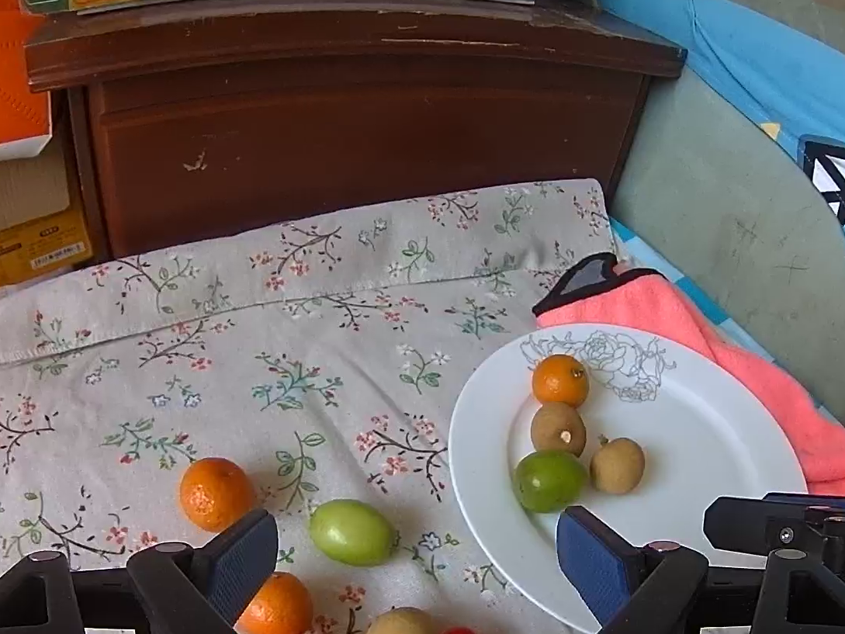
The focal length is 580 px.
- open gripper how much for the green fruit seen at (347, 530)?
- 0.036 metres.
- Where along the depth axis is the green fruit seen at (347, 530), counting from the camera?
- 0.229 metres.
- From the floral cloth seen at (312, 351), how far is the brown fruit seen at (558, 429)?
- 0.146 metres.
